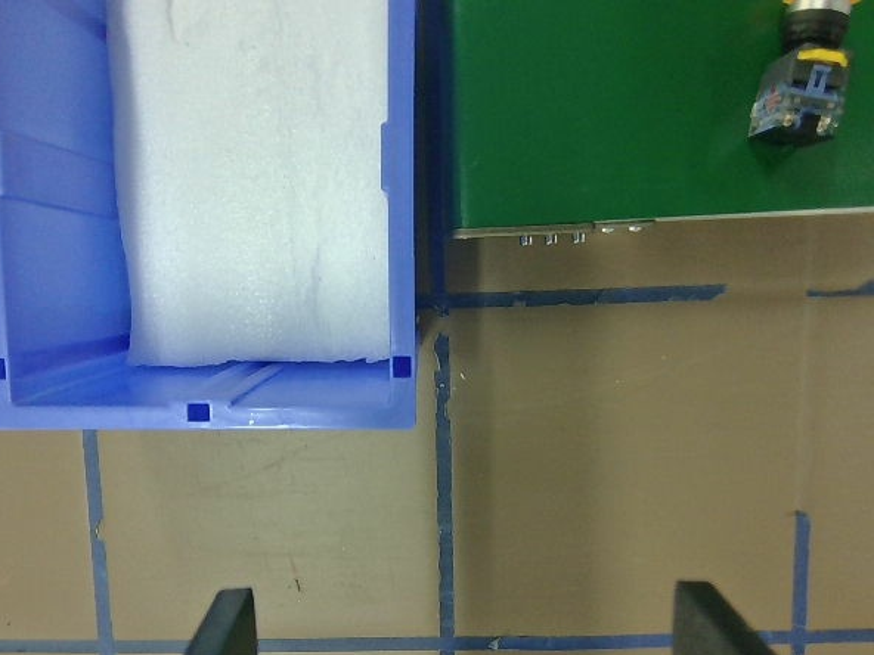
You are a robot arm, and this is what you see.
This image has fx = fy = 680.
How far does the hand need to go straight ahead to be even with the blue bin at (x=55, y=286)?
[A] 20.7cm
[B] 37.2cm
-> [A] 20.7cm
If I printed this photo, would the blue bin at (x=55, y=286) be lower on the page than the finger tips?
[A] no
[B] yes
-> [A] no
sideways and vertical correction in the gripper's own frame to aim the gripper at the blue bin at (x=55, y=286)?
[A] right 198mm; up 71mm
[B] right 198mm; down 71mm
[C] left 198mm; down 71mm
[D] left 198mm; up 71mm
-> [D] left 198mm; up 71mm
